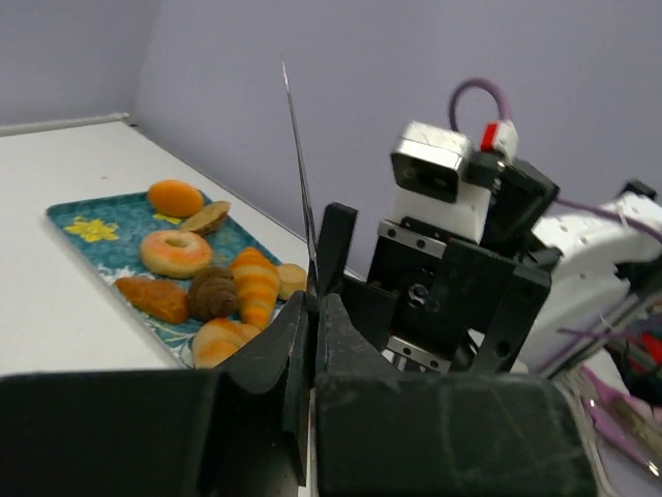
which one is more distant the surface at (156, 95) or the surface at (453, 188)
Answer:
The surface at (156, 95).
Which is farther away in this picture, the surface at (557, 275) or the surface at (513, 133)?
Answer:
The surface at (557, 275).
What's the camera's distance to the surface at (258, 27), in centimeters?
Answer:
73.0 centimeters.
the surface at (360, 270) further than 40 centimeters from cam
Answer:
Yes.
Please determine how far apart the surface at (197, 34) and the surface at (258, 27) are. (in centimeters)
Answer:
13.2 centimeters.
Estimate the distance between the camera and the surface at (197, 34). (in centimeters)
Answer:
77.1 centimeters.
